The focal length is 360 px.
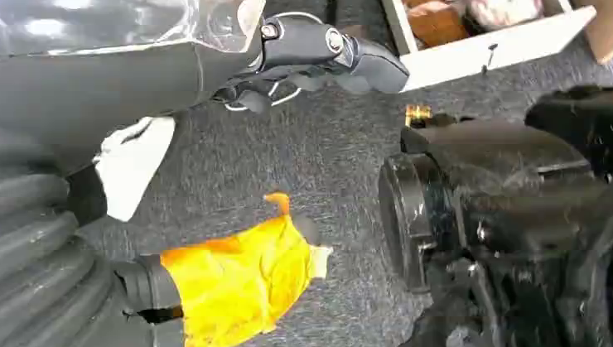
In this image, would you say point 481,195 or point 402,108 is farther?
point 402,108

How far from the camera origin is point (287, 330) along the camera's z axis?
31.51 inches

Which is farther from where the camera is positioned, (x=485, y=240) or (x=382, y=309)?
(x=382, y=309)

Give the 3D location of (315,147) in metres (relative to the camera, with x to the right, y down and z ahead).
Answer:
(0.022, -0.063, 0.876)

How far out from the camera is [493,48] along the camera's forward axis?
73.9 centimetres

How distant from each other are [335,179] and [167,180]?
0.422 m

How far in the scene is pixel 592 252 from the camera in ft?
0.345

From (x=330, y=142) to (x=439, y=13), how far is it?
1.332ft

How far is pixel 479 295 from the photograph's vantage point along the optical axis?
0.193m

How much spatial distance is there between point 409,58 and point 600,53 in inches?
17.73

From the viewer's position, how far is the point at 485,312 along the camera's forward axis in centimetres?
18.4

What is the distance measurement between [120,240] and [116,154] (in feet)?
0.700

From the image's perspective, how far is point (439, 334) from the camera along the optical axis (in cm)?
18.4

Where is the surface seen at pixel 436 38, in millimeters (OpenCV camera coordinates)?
(308, -321, 827)

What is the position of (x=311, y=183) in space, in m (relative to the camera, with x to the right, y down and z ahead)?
(0.012, 0.024, 0.860)

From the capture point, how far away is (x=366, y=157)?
855 millimetres

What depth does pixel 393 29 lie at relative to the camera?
83.1 centimetres

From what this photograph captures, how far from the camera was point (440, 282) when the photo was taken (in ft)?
0.799

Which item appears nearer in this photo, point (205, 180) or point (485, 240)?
point (485, 240)

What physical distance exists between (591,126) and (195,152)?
0.805 m

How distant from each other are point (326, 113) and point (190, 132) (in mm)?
355
